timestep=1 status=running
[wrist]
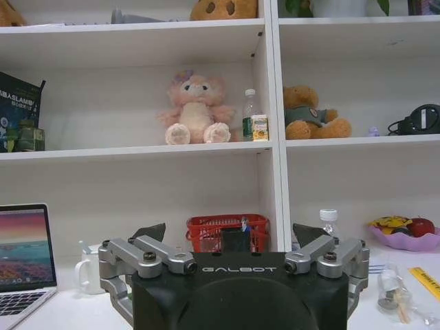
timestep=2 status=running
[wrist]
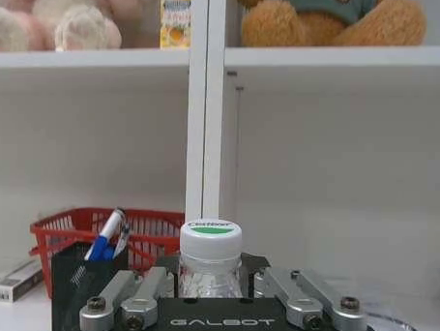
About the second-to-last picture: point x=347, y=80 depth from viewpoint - 995 millimetres
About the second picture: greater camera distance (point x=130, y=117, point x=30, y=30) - point x=130, y=117
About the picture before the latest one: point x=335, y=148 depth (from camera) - 870 millimetres
